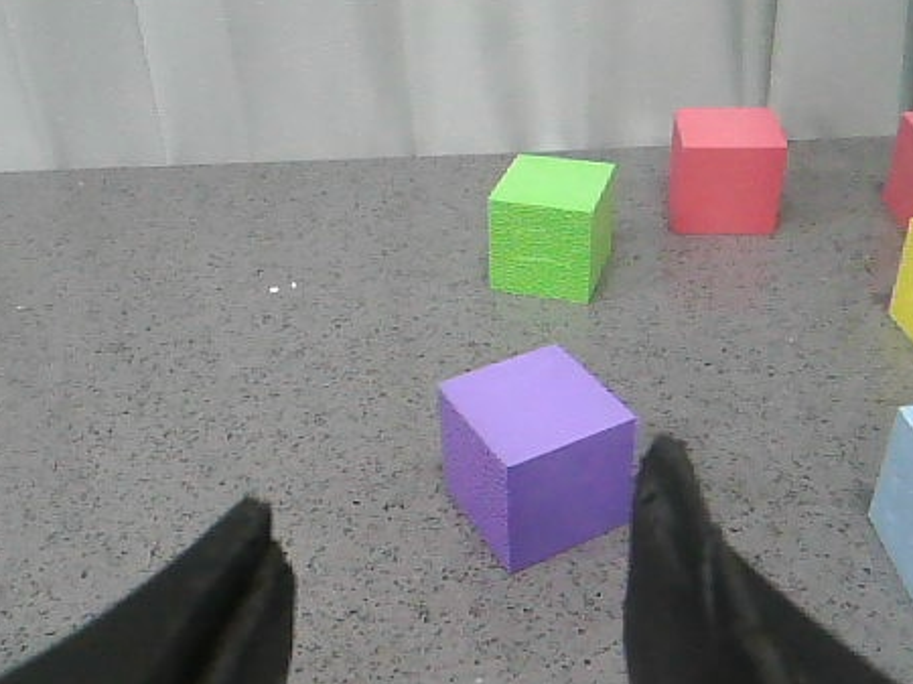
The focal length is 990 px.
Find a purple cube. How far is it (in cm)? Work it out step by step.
Pixel: (540, 441)
Endpoints: (503, 363), (580, 542)
Size in the image = sqrt((580 - 503)^2 + (542 - 363)^2) = 195 px
True size: about 8.1 cm
Depth = focal length * true size / size in the image = 990 * 8.1 / 195 = 41.1 cm
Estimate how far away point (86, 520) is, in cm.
44.2
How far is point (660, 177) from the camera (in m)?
0.700
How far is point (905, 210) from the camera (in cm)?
62.1
